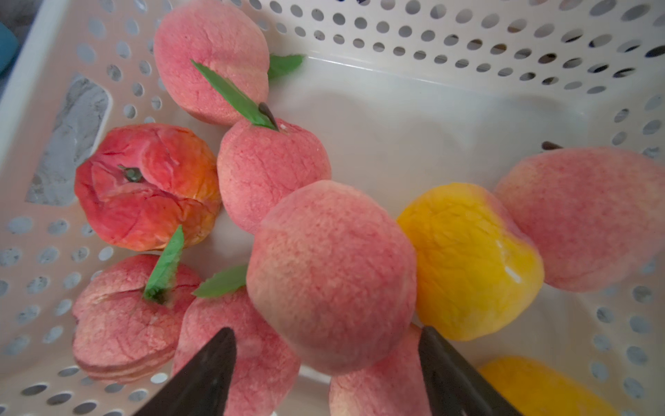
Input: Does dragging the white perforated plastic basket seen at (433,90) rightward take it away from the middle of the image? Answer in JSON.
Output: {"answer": "yes"}
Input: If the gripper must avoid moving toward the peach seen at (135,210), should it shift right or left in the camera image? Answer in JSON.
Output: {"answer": "right"}
